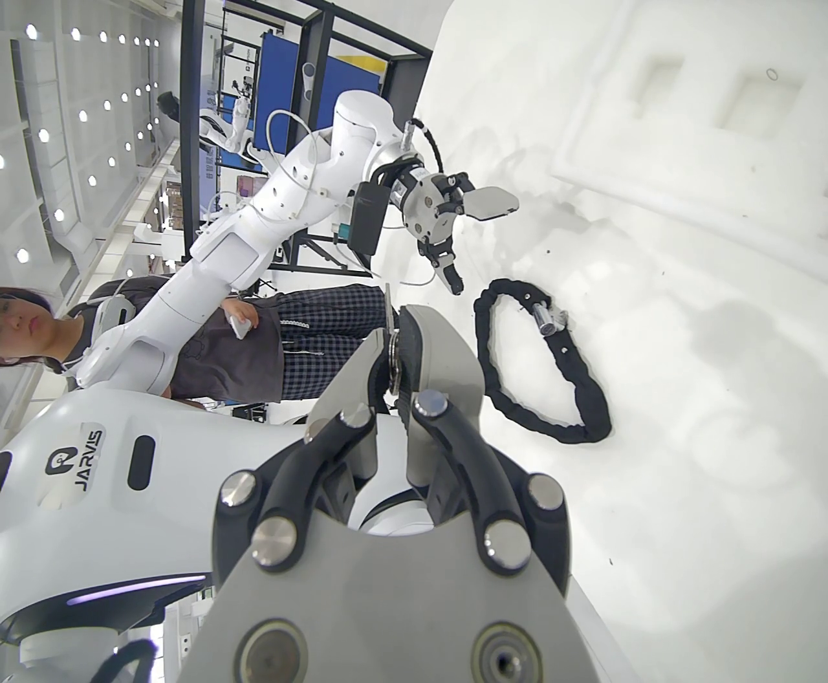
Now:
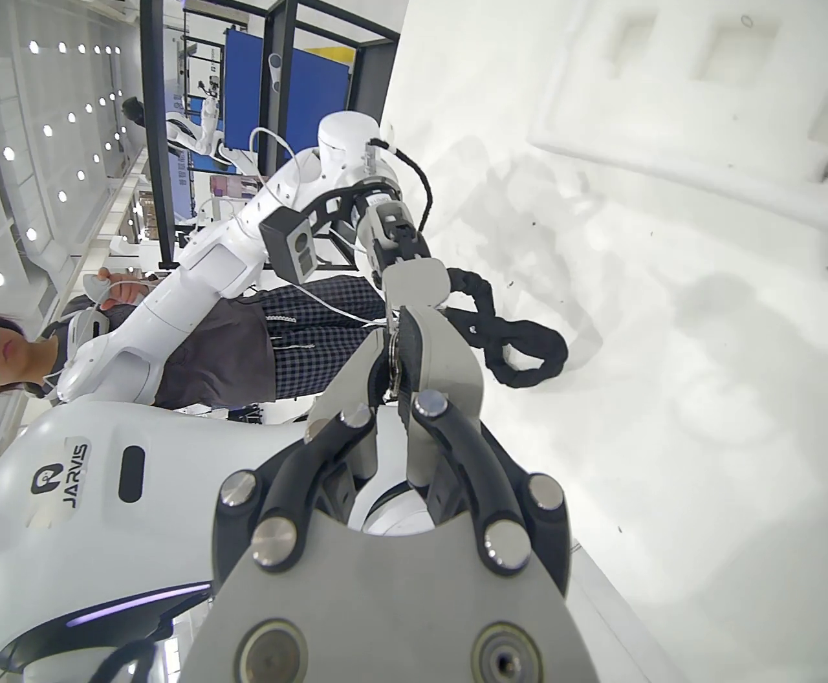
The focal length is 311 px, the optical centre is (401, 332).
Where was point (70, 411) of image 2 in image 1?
[87, 396]
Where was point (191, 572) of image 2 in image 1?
[190, 562]
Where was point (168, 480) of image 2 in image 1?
[175, 471]
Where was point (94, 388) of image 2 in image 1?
[110, 375]
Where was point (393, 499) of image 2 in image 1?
[393, 507]
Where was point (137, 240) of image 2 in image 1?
[161, 229]
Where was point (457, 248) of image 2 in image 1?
[470, 268]
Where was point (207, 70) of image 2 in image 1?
[242, 70]
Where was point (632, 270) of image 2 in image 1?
[642, 307]
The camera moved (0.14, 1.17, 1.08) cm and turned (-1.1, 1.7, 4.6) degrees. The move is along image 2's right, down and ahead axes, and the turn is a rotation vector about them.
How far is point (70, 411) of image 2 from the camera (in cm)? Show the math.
Match in image 1: (87, 396)
Lens distortion: too large to triangulate
Depth ≈ 37.5 cm
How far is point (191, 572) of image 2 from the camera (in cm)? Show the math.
Match in image 1: (190, 562)
Lens distortion: too large to triangulate
Depth ≈ 33.7 cm
